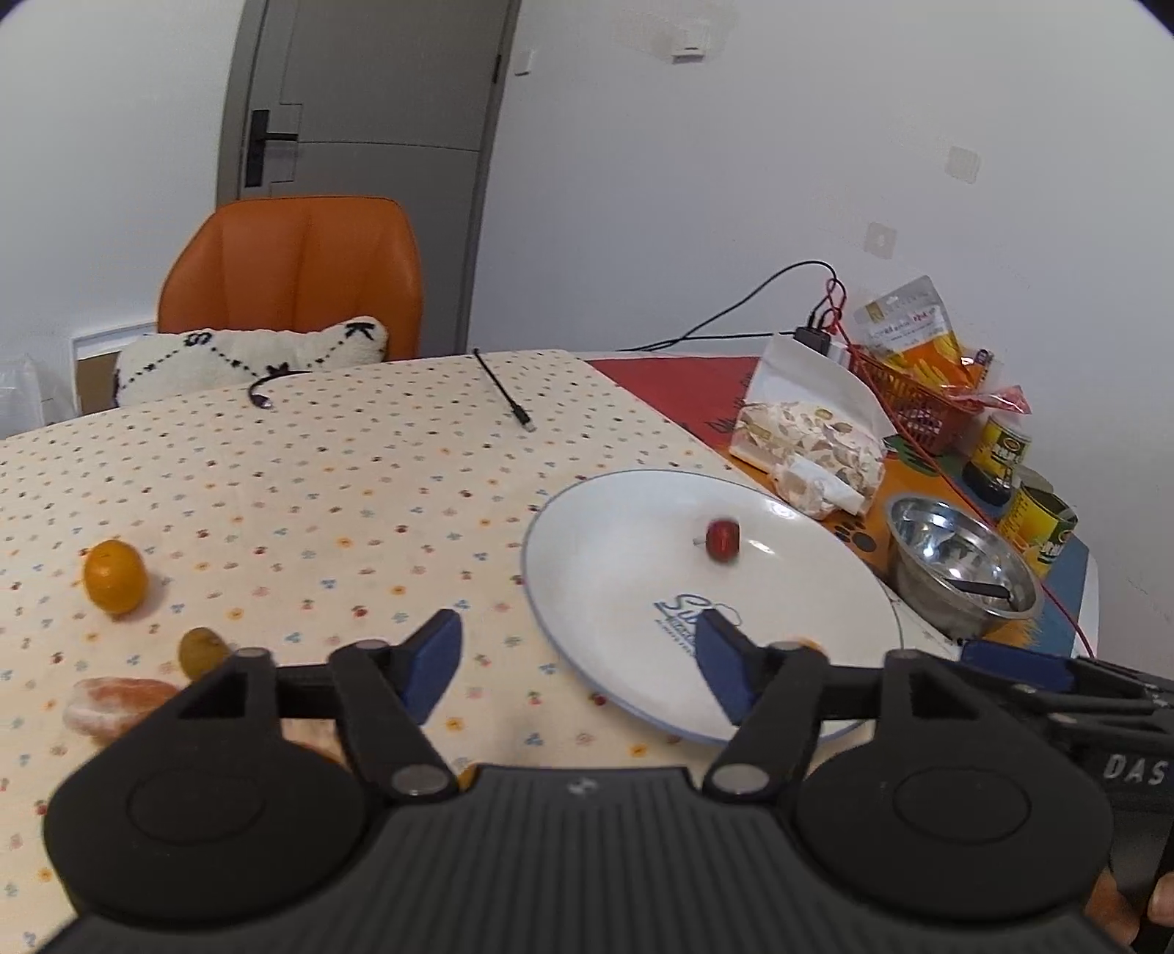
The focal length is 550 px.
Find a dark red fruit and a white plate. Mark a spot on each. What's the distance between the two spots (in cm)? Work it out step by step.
Dark red fruit: at (722, 539), depth ~ 32.1 cm
White plate: at (616, 514), depth ~ 32.3 cm
Difference in the image plane ~ 6.6 cm
Depth difference = 32.3 - 32.1 = 0.2 cm
Straight-line distance = sqrt(difference in the image plane**2 + depth difference**2) = sqrt(6.6**2 + 0.2**2) = 6.6 cm
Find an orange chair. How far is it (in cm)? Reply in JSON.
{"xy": [293, 275], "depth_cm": 78.0}
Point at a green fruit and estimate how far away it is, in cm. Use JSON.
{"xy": [201, 650], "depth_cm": 18.3}
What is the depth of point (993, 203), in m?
0.544
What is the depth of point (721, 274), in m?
0.992
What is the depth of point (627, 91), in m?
1.048
